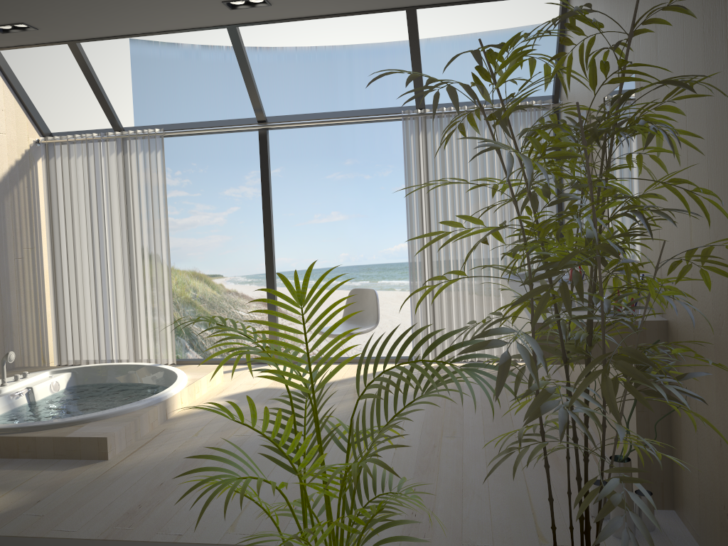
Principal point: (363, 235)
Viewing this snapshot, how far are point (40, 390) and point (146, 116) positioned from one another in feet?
35.5

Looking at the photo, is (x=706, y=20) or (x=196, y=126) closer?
(x=706, y=20)

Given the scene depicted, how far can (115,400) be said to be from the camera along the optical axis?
4503 mm

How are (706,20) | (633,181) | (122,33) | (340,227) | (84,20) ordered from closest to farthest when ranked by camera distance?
(706,20)
(633,181)
(84,20)
(122,33)
(340,227)

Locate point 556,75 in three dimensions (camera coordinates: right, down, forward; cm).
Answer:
(149, -123, 487)

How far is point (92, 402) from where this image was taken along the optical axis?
14.7ft

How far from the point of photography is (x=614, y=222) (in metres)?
3.38

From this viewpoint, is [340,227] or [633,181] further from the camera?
[340,227]

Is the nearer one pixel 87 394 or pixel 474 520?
pixel 474 520

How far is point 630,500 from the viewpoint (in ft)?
7.69

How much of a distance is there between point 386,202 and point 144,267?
10.5m

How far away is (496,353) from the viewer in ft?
16.9

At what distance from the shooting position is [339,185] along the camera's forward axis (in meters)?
15.7

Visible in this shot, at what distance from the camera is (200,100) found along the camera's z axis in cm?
1500

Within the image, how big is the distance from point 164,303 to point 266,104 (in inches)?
420

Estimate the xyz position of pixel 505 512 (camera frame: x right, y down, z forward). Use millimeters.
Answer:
(582, 1145, 2595)

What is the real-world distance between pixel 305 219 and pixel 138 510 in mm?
12988

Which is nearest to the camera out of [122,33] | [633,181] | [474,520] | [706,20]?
[706,20]

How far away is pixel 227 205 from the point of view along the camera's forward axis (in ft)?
50.0

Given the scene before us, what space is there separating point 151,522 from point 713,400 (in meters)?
2.24

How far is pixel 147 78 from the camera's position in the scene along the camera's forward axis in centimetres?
1443

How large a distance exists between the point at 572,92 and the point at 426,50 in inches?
451

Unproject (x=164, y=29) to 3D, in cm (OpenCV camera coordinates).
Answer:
(-153, -158, 482)
